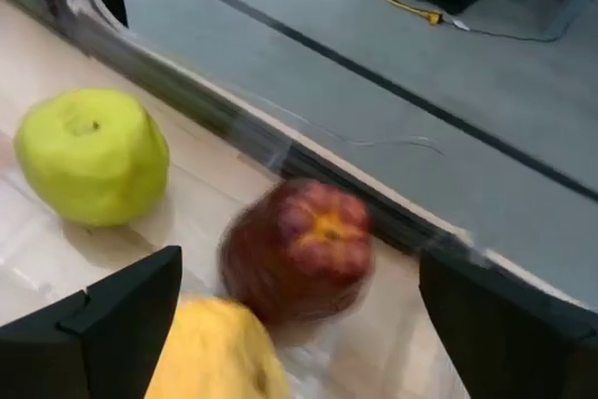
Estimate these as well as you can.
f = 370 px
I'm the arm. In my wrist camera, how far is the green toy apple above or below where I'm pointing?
Moving 14 millimetres up aligns it.
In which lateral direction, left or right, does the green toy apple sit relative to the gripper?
For the green toy apple, it's left.
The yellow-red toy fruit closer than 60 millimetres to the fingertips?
yep
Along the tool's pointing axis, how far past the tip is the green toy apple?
Looks like 73 millimetres.
